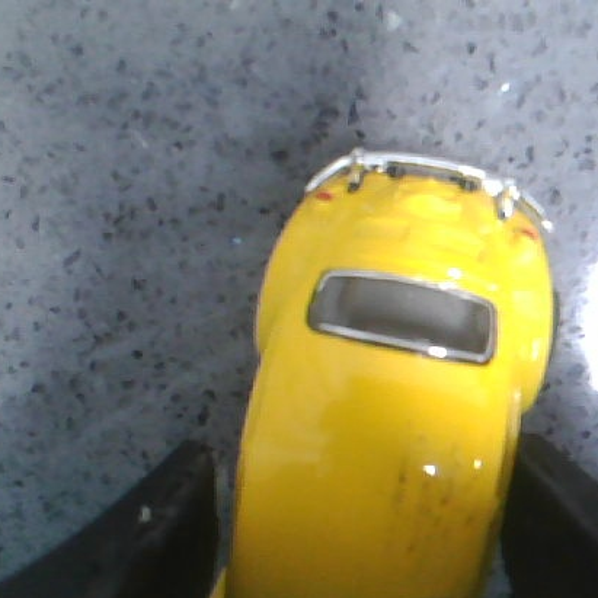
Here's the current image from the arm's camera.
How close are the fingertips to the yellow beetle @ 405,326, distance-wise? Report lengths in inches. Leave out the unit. 1.5
